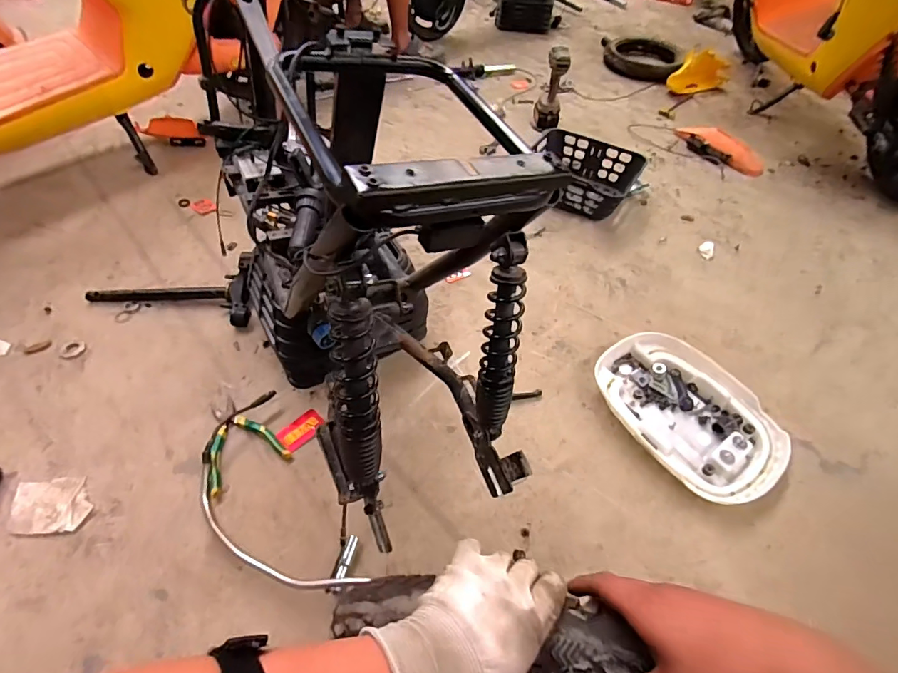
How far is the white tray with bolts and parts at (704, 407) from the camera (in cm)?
95.6
